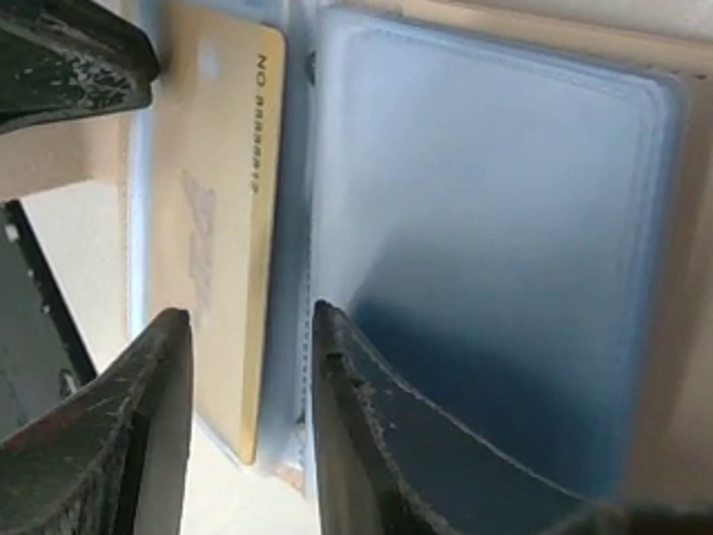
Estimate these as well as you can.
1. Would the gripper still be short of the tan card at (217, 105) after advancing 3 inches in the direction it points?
no
